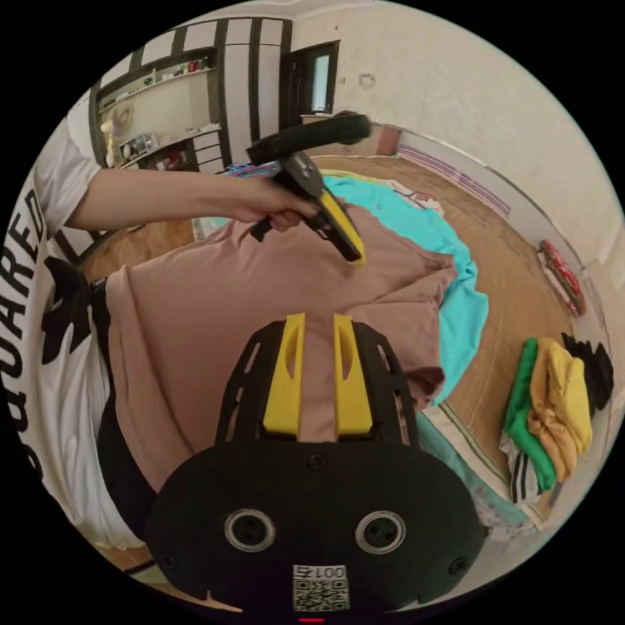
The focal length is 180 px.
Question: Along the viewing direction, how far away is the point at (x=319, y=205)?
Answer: Estimated at 0.177 meters.

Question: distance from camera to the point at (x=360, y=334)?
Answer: It's about 0.097 meters away.

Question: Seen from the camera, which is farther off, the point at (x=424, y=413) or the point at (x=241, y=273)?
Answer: The point at (x=241, y=273) is further away.

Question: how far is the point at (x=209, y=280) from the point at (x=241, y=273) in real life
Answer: Looks like 0.056 meters.

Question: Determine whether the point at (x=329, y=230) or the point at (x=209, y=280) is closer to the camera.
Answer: That's the point at (x=329, y=230).

